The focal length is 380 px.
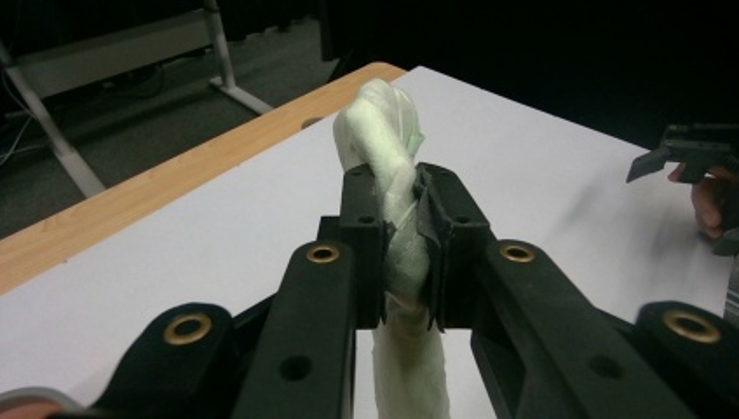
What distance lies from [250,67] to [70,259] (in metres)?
2.01

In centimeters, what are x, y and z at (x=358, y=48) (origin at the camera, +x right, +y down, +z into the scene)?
(-4.7, -65.3, 152.6)

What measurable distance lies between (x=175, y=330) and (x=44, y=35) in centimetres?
208.0

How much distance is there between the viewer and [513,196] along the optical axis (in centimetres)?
45.6

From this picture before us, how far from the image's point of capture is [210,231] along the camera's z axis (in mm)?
396

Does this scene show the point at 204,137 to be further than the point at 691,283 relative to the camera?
Yes

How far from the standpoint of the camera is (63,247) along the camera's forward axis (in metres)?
0.40

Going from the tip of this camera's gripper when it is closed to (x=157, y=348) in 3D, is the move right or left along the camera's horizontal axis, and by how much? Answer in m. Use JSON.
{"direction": "left", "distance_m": 0.042}

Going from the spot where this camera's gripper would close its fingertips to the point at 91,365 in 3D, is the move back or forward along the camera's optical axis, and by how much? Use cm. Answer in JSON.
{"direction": "forward", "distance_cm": 18.1}

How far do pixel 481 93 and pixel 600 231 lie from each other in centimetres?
30.8

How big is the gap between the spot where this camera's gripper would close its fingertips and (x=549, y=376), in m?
0.07

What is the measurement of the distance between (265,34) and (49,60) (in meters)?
1.42

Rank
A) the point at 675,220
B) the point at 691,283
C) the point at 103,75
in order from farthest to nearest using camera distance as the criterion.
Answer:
the point at 103,75 → the point at 675,220 → the point at 691,283

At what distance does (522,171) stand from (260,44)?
7.594 feet

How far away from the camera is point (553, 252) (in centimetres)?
39.6

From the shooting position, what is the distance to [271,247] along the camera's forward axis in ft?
1.26

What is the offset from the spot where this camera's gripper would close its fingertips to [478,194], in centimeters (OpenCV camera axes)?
(12.1, -2.0, 34.3)

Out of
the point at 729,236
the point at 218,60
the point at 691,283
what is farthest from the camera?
the point at 218,60

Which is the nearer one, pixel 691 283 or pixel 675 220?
pixel 691 283

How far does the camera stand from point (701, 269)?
1.267ft

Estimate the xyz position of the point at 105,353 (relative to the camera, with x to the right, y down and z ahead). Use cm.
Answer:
(-21.1, 11.5, 29.9)

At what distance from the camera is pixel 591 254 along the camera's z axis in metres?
0.40

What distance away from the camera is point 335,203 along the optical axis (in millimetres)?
435

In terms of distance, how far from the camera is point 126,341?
308 millimetres

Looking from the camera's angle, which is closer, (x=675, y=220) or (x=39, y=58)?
(x=675, y=220)

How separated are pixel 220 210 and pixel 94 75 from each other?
145.6 cm

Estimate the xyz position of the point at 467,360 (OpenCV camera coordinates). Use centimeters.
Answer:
(8.1, 12.4, 31.0)
